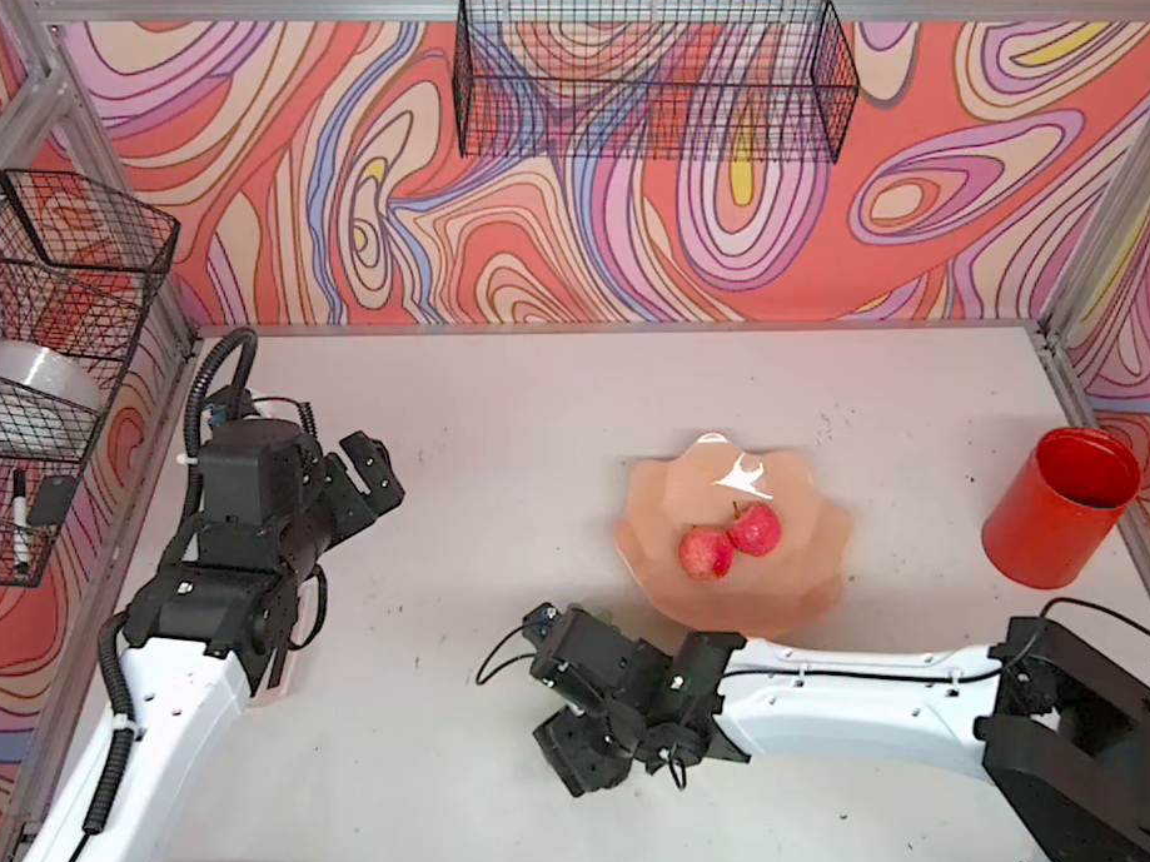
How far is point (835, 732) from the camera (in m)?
0.551
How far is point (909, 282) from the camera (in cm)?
123.5
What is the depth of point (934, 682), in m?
0.513
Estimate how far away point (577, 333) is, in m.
1.271
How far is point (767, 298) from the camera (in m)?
1.245
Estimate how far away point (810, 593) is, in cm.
95.6
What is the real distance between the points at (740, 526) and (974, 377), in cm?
44.9
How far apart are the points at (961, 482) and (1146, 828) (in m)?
0.668
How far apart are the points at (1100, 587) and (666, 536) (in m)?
0.470
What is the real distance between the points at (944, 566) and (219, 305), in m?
0.973
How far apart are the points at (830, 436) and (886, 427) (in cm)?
7.3
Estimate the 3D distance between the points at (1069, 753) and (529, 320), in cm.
92.5
